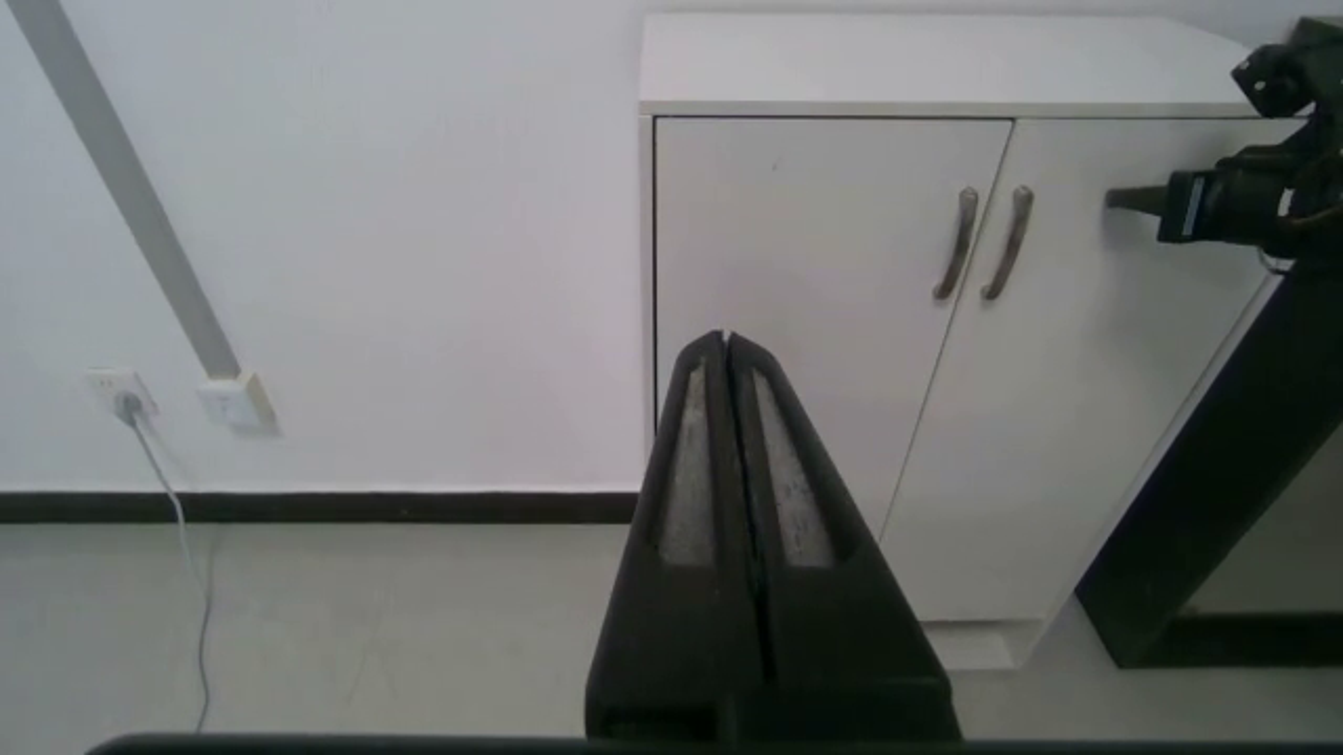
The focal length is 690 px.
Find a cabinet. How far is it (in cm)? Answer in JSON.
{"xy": [817, 273], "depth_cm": 48.9}
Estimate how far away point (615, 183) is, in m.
0.716
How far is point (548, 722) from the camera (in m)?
0.834
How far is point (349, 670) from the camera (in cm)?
88.5
